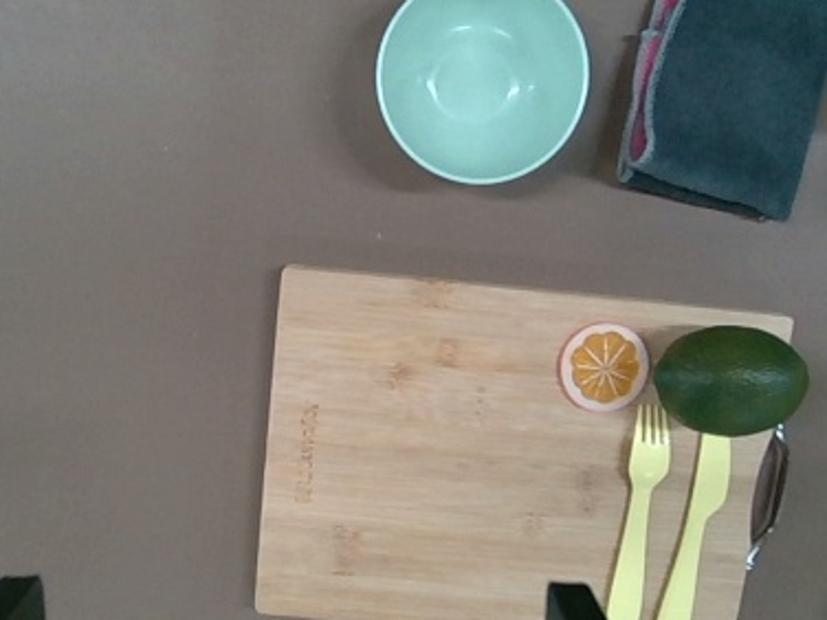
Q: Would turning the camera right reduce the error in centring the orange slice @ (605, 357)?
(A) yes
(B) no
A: A
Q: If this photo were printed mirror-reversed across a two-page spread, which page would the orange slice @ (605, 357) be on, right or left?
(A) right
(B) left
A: B
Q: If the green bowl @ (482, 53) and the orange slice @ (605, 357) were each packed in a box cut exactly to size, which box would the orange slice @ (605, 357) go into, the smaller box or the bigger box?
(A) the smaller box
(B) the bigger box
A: A
